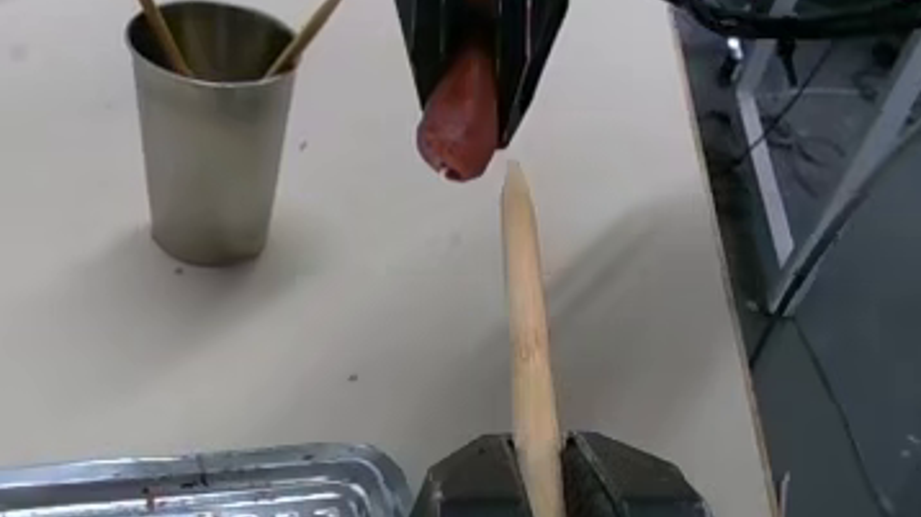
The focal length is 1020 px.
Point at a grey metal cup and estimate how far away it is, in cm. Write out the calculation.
Position in the image: (214, 127)
Edge pixels: (209, 3), (209, 263)
Size in pixels = 263 - 3 = 260 px
Physical size ≈ 9.7 cm
Depth = focal length × physical size / size in pixels = 1020 × 9.7 / 260 = 38.1 cm
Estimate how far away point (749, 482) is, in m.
0.353
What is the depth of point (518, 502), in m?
0.078
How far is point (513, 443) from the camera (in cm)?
9.5
